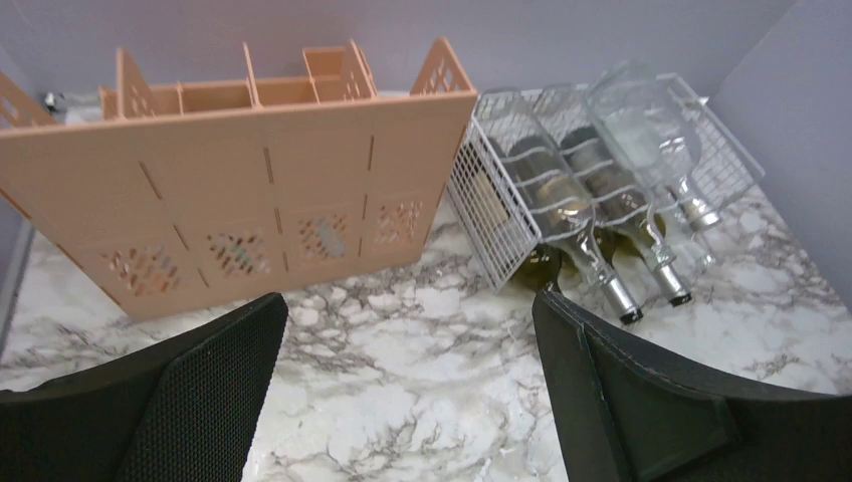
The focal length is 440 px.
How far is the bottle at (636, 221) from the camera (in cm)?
60.8
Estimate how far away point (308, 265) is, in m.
0.48
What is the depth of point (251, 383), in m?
0.12
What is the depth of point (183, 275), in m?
0.42
